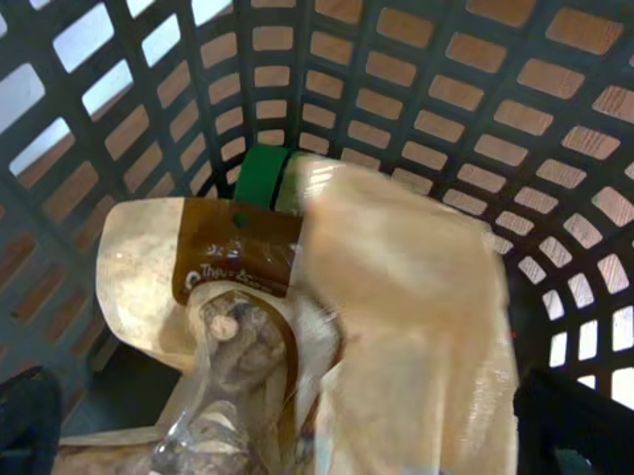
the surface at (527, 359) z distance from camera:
27 centimeters
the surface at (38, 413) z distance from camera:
8 centimeters
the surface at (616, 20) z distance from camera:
17 centimeters
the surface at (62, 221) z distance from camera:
17 centimeters
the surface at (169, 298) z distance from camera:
20 centimeters
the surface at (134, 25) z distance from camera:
17 centimeters
